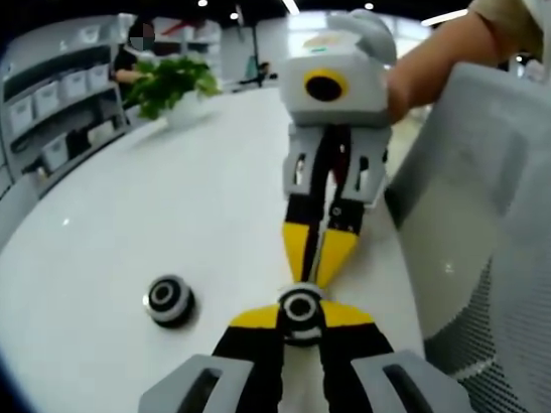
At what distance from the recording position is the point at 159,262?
0.619 feet

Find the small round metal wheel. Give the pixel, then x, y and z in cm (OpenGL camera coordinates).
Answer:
(300, 307), at (1.5, -6.3, -12.1)

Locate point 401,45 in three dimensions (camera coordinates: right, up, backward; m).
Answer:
(2.693, 3.632, -3.136)

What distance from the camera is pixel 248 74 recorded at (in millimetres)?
1779

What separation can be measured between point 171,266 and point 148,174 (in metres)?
0.283

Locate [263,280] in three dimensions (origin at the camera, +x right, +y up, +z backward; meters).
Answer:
(-0.010, -0.058, -0.162)

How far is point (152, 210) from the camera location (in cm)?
26.9

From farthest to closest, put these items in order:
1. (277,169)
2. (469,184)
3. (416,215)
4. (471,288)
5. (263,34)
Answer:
1. (263,34)
2. (277,169)
3. (416,215)
4. (469,184)
5. (471,288)

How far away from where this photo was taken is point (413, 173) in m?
0.205

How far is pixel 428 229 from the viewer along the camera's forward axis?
0.177m

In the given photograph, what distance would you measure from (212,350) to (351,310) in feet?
0.316

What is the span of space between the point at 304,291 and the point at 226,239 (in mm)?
104

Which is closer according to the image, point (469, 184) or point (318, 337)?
point (318, 337)

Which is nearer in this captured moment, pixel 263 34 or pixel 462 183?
pixel 462 183

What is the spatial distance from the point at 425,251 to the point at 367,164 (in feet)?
0.387

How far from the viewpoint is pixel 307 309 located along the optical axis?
0.391ft

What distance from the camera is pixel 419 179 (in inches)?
7.80

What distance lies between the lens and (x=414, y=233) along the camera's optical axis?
19.5cm
